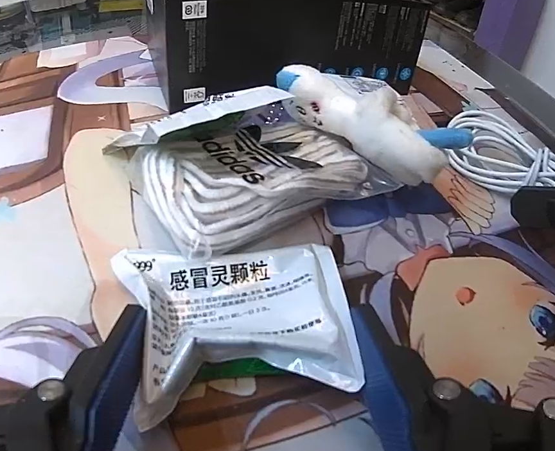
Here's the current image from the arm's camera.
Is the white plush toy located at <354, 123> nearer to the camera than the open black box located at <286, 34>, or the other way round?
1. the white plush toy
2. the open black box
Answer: 1
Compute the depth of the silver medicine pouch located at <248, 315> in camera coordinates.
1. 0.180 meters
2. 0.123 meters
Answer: 2
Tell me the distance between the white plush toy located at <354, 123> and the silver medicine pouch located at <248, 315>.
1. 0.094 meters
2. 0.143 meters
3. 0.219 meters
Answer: 1
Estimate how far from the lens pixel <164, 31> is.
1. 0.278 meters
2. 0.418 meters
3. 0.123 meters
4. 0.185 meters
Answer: 4
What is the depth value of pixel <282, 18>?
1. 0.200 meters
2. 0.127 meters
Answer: 1
